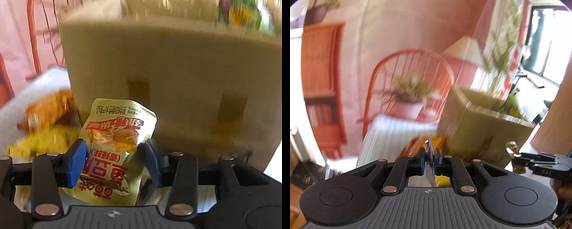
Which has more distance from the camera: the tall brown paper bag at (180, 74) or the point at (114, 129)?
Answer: The tall brown paper bag at (180, 74), I'd say.
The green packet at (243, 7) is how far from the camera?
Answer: The depth is 23.8 cm.
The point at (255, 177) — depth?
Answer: Its depth is about 7.6 cm.
